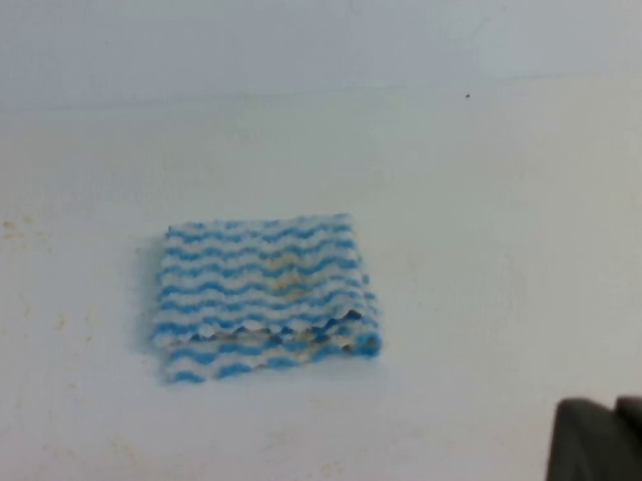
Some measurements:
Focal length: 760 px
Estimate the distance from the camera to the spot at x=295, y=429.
13.4 inches
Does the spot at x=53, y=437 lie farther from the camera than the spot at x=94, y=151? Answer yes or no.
no
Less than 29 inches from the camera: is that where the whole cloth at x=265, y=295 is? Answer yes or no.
yes
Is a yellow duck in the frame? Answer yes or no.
no
